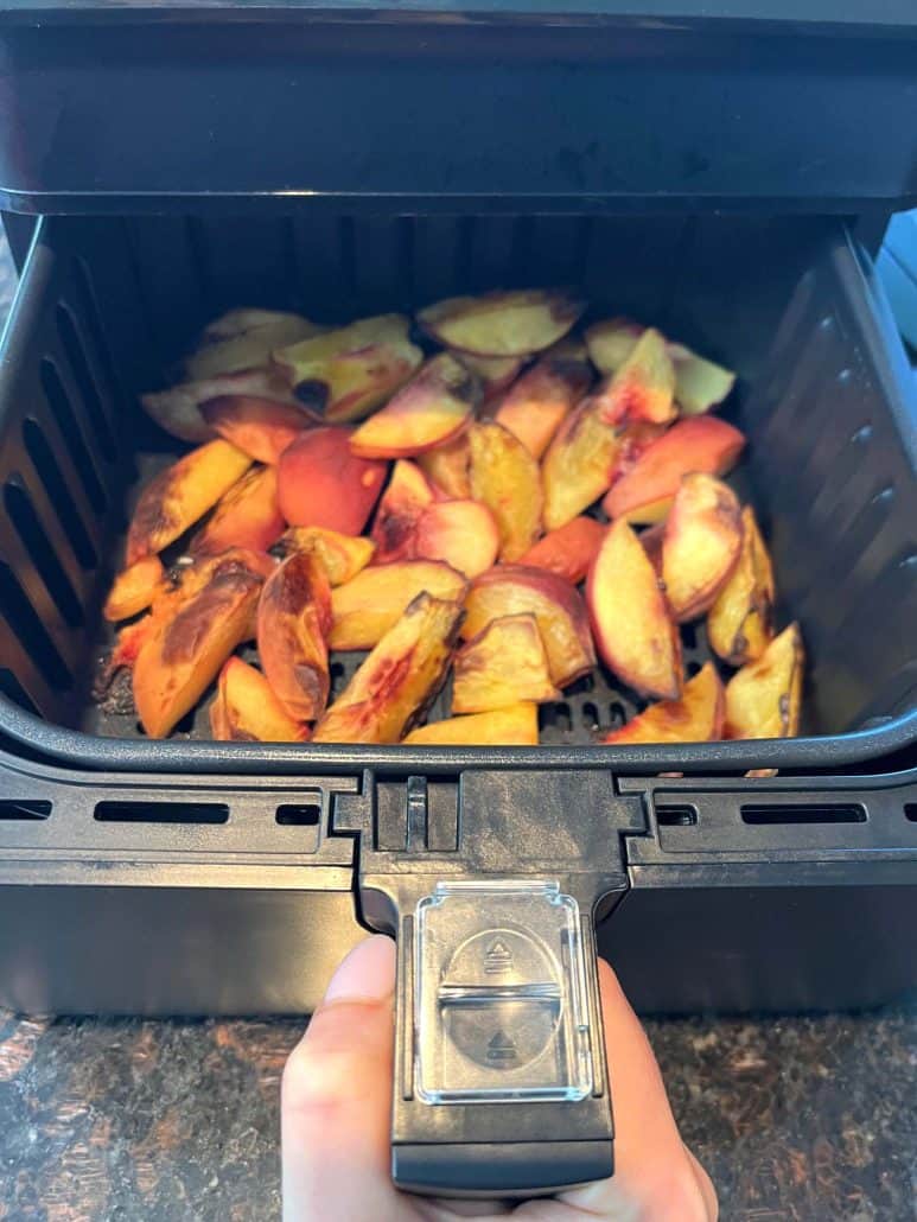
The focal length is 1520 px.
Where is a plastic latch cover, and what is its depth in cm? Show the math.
Pixel: (500, 994)
Endpoints: (491, 880), (509, 1100)
Span in the image = sqrt((509 - 491)**2 + (1100 - 880)**2) = 221 px
True span ~ 4.6 cm
Distance from the camera = focal length * true span / span in the image = 1520 * 4.6 / 221 = 31.6 cm
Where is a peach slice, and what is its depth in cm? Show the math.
Pixel: (632, 616)
Endpoints: (607, 528), (658, 698)
Span in the image = sqrt((658 - 607)**2 + (698 - 528)**2) = 177 px
True span ~ 5.2 cm
Distance from the camera = focal length * true span / span in the image = 1520 * 5.2 / 177 = 44.7 cm
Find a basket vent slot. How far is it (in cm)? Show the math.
Pixel: (72, 434)
Endpoints: (43, 358), (103, 513)
Span in the image = sqrt((103 - 43)**2 + (513 - 358)**2) = 166 px
True span ~ 4.9 cm
Distance from the camera = focal length * true span / span in the image = 1520 * 4.9 / 166 = 44.9 cm
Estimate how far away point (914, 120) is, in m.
0.413
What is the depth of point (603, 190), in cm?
41.6
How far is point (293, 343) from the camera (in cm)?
48.9
